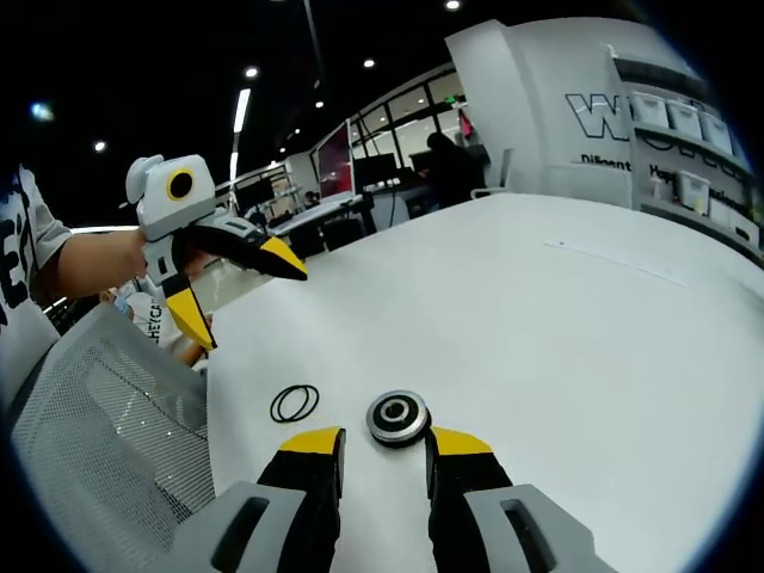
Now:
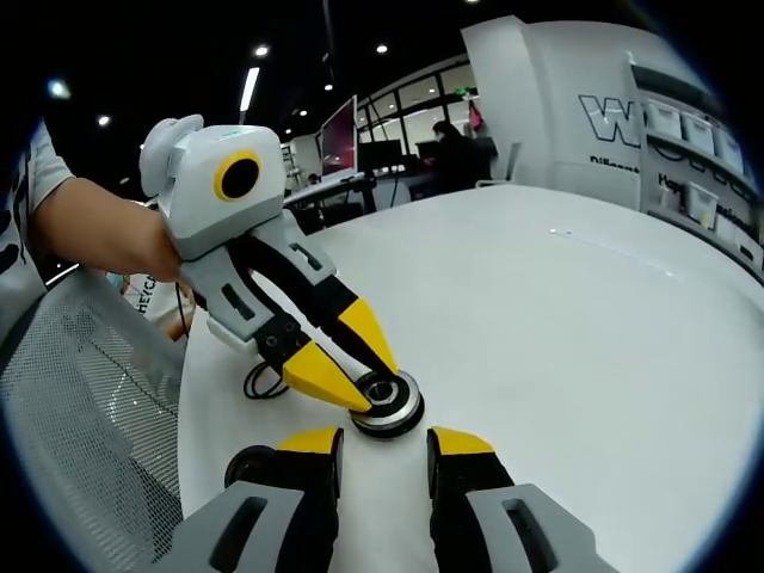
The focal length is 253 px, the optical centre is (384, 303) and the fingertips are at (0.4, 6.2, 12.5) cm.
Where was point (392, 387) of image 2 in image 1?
[403, 406]
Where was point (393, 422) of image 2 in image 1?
[403, 436]
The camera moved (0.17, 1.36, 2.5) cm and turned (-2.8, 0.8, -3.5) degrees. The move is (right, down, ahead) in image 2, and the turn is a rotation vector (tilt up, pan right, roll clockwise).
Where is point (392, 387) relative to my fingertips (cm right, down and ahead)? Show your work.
Same point in image 1: (403, 406)
Lens distortion: small
Without the rotation = (403, 406) rotated by (2.8, -0.8, 3.5) degrees = (393, 393)
Parallax in y = 393 − 387 = 6 px, too small to triangulate
Depth by eye ≈ 13.4 cm
Right of the camera ≈ 0.4 cm
Down from the camera ≈ 4.6 cm
Offset = (right, down, depth) − fingertips = (0.4, 4.6, 13.4) − (0.4, 6.2, 12.5) = (0.0, -1.6, 0.9) cm
Between the fingers? maybe
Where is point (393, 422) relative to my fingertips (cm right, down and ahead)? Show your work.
Same point in image 1: (403, 436)
Lens distortion: small
Without the rotation = (403, 436) rotated by (2.8, -0.8, 3.5) degrees = (391, 421)
Parallax in x = 391 − 393 = -2 px, too small to triangulate
Depth by eye ≈ 11.9 cm
Right of the camera ≈ 0.5 cm
Down from the camera ≈ 6.1 cm
Offset = (right, down, depth) − fingertips = (0.5, 6.1, 11.9) − (0.4, 6.2, 12.5) = (0.1, -0.1, -0.6) cm
Between the fingers? yes
